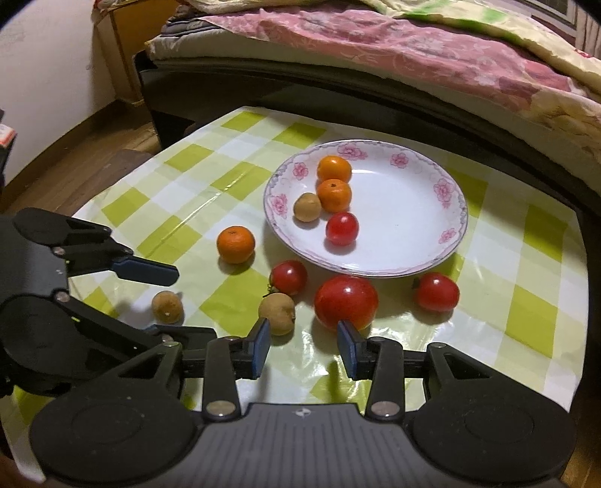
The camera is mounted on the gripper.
Operator: At what distance from the camera does the spot at (317,189) appear? Tell me briefly.
Robot: I'd say 25.1cm.
Operator: At what distance from the camera does the spot at (350,245) appear? Tell me briefly.
Robot: I'd say 23.0cm.
Operator: At what distance from the camera does the spot at (460,435) appear? Tell me briefly.
Robot: I'd say 4.0cm.
